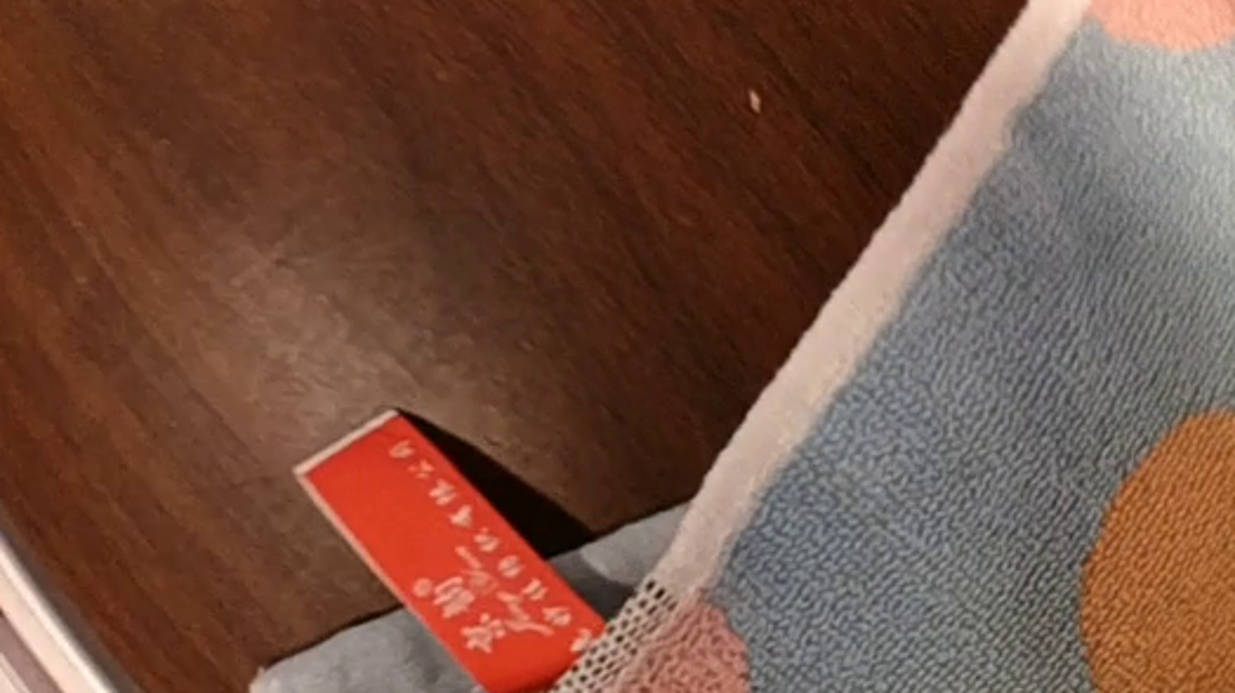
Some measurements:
- Before I go further, how long is the orange tag at (498, 606)?
(A) 1 cm (B) 8 cm (C) 4 cm (D) 2 cm
- C
- Estimate the distance from the camera to the orange tag at (498, 606).
(A) 14 cm (B) 9 cm
- B
